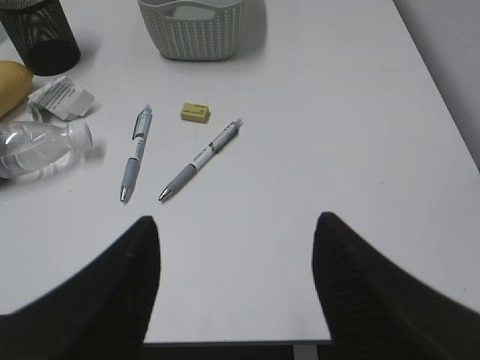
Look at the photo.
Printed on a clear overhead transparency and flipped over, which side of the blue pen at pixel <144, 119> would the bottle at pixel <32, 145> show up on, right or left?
right
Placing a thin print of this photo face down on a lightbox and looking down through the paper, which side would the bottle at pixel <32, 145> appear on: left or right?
right
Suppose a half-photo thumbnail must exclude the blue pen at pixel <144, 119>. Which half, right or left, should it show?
right
